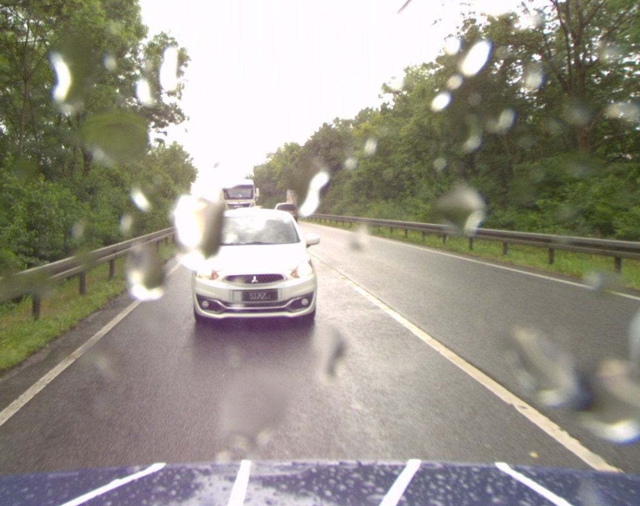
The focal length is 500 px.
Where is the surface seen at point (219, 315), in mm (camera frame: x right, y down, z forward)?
(-1244, 742, 5925)

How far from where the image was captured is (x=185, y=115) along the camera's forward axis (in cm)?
1995

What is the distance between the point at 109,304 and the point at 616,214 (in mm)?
13080

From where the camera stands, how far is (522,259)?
1488 centimetres

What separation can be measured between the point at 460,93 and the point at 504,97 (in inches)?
161

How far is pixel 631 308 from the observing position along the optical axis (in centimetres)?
833

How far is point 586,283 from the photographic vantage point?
34.0 feet

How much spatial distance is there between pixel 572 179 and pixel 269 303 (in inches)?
572

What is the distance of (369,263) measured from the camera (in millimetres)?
14177

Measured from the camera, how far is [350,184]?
43.8 meters

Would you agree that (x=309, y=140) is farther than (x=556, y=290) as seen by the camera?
Yes

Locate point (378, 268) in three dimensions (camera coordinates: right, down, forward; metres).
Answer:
(1.39, 0.37, 13.13)

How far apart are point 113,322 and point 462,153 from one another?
19250 mm

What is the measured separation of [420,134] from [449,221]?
11.9 meters

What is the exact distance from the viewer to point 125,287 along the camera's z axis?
9.30 meters

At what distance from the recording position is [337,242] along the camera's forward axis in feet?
70.8

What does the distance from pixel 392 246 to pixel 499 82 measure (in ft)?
31.0

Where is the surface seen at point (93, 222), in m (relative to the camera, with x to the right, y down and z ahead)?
(-6.54, -0.84, 13.40)

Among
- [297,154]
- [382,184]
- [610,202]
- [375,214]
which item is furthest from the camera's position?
[297,154]

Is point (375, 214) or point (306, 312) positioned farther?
point (375, 214)

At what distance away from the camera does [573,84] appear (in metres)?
18.0

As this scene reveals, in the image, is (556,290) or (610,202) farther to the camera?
(610,202)

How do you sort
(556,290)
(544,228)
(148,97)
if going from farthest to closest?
(148,97), (544,228), (556,290)
